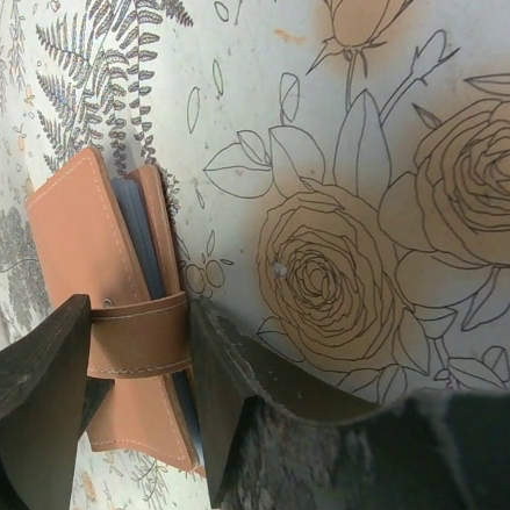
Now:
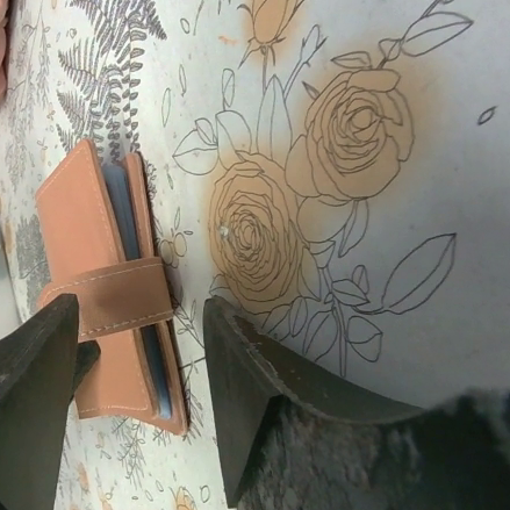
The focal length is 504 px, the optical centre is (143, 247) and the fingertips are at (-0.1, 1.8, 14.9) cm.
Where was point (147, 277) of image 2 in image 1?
[176, 318]
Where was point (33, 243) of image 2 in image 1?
[13, 237]
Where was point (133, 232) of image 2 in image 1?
[153, 260]
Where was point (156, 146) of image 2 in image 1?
[178, 155]
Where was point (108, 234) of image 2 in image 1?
[124, 260]
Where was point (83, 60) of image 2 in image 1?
[70, 40]
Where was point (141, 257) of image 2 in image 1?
[165, 291]
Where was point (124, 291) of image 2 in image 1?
[151, 333]
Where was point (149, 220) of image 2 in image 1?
[171, 240]
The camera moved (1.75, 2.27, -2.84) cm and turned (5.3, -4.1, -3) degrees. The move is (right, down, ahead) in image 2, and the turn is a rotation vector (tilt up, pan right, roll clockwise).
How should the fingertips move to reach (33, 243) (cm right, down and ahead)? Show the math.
Match in image 1: (13, 237)
Lens distortion: small
Without the rotation = (13, 237) rotated by (-5.3, 4.1, 3) degrees = (50, 278)
Shift in y = 278 - 243 = 35 px
Pixels from centre = 278 - 247 = 31 px
Depth = (focal length * move down - pixels from centre * move ahead) / shift = (504 * 2.27 - 31 * (-2.84)) / 35 = (1144.08 - (-88.04)) / 35 = 1232.12 / 35 = 35.2 cm
Right of the camera = (x - centre x) * depth / focal length = (33 - 143) * 35.2 / 504 = -7.7 cm
Down from the camera = (y - centre y) * depth / focal length = (243 - 247) * 35.2 / 504 = -0.3 cm
Offset = (right, down, depth) - fingertips = (-7.7, -0.3, 35.2) - (-0.1, 1.8, 14.9) = (-7.6, -2.1, 20.3) cm
Is that point where the fingertips would close? no
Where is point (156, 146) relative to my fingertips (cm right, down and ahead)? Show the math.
Match in image 1: (178, 155)
Lens distortion: small
Without the rotation = (178, 155) rotated by (-5.3, 4.1, 3) degrees = (217, 205)
Shift in x = 217 - 156 = 61 px
Pixels from centre = 217 - 143 = 74 px
Depth = (focal length * move right - pixels from centre * move ahead) / shift = (504 * 1.75 - 74 * (-2.84)) / 61 = (882 - (-210.16)) / 61 = 1092.16 / 61 = 17.9 cm
Right of the camera = (x - centre x) * depth / focal length = (156 - 143) * 17.9 / 504 = 0.5 cm
Down from the camera = (y - centre y) * depth / focal length = (146 - 247) * 17.9 / 504 = -3.6 cm
Offset = (right, down, depth) - fingertips = (0.5, -3.6, 17.9) - (-0.1, 1.8, 14.9) = (0.6, -5.4, 3.0) cm
Is that point where the fingertips would close? no
